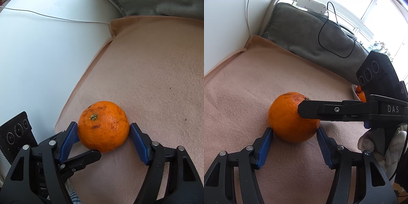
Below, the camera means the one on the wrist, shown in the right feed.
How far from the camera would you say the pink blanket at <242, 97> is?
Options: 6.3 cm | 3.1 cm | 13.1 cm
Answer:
13.1 cm
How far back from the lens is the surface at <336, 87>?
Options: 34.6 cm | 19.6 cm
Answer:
34.6 cm
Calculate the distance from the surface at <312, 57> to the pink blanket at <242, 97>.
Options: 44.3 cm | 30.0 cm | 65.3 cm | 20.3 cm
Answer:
30.0 cm
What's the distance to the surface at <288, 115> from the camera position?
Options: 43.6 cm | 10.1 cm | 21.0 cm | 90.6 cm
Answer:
10.1 cm
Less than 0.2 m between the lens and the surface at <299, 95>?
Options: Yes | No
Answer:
Yes
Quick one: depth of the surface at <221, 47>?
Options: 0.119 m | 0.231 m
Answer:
0.119 m
